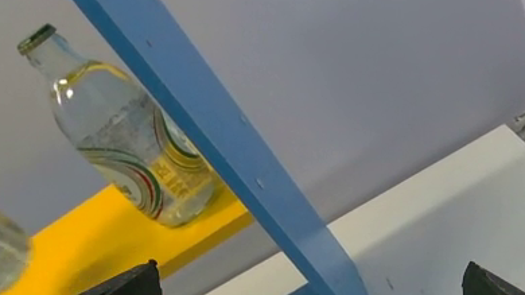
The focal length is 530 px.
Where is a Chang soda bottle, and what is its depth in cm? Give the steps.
Pixel: (105, 115)
Endpoints: (29, 38), (202, 211)
Size in pixels = sqrt((202 - 29)^2 + (211 - 38)^2) = 245 px
Real size: about 16.5 cm
Distance = focal length * real size / size in pixels = 530 * 16.5 / 245 = 35.7 cm
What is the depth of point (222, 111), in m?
0.450
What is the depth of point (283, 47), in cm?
64.0
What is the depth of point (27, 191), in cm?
68.2
